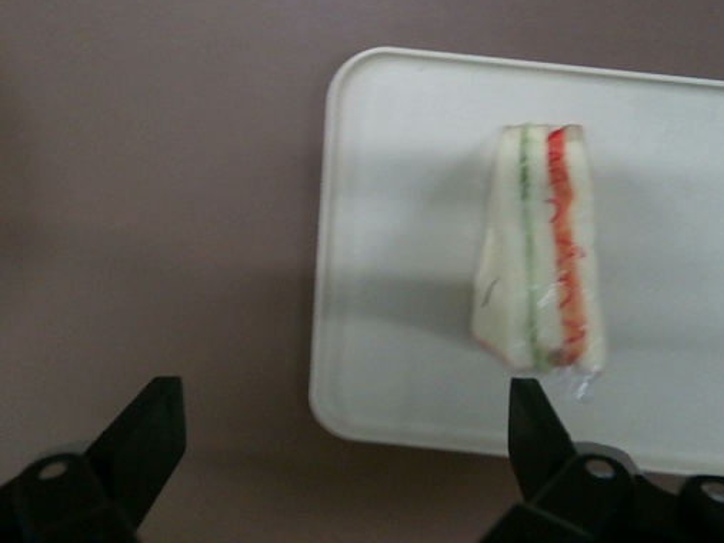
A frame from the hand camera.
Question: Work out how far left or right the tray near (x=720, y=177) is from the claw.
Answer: Right: 0.215 metres

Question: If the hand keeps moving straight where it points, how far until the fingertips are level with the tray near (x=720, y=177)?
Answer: ~0.184 metres

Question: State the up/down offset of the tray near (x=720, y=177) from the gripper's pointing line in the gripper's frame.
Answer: Up: 0.041 metres

